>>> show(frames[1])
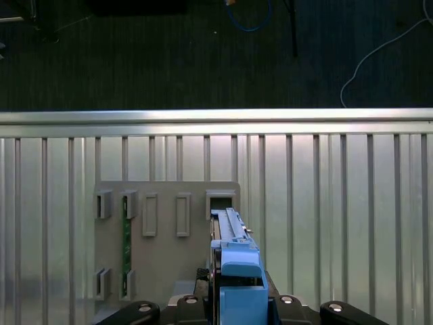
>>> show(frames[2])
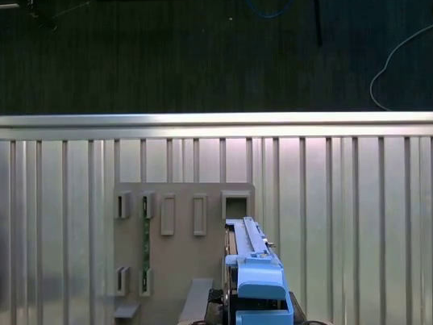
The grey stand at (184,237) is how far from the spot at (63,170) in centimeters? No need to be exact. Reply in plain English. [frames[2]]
A string stretched from the spot at (63,170) to the grey stand at (184,237) would measure 21 cm.
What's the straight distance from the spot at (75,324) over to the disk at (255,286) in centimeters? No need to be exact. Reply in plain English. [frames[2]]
Taking depth into account, the spot at (75,324) and the disk at (255,286) are 48 cm apart.
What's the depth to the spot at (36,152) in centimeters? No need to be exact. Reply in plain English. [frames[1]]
The camera depth at the spot at (36,152) is 39 cm.
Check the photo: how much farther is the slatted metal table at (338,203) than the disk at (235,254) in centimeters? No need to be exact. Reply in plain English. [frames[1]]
The camera's distance to the slatted metal table at (338,203) is greater than its distance to the disk at (235,254) by 27 cm.
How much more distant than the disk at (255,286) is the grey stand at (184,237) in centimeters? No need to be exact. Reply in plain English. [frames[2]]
The difference in camera distance, the grey stand at (184,237) minus the disk at (255,286), is 36 cm.
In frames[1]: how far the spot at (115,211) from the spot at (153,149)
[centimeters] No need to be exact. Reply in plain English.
In the real scene, the spot at (115,211) and the spot at (153,149) are separated by 10 cm, point to point.
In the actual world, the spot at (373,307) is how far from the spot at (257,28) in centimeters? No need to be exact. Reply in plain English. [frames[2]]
The direct distance between the spot at (373,307) and the spot at (257,28) works out to 116 cm.
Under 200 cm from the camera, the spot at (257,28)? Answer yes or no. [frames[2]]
yes
